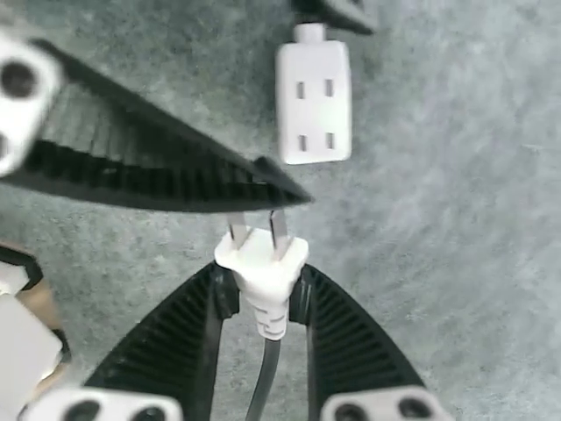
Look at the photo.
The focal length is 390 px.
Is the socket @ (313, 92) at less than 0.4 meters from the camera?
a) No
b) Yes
b) Yes
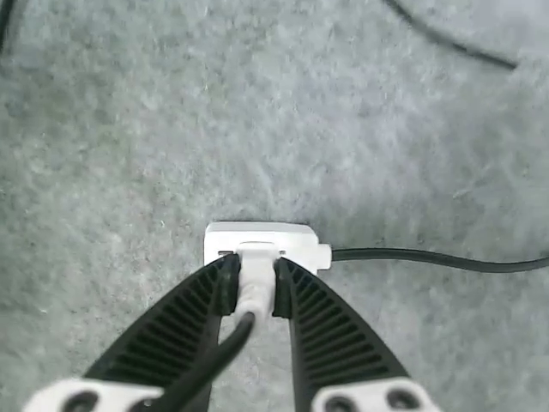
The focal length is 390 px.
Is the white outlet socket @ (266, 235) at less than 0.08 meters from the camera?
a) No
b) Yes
a) No
